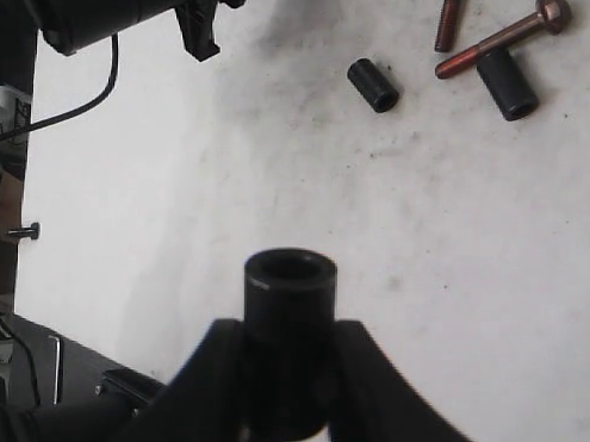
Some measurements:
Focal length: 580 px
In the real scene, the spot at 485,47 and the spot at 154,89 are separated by 13.6 inches, point to point.
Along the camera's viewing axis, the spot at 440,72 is 12.8 inches out.
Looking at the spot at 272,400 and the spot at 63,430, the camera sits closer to the spot at 272,400.
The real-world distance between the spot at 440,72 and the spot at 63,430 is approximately 16.1 inches.
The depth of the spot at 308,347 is 4.2 inches.
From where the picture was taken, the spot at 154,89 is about 21.8 inches away.
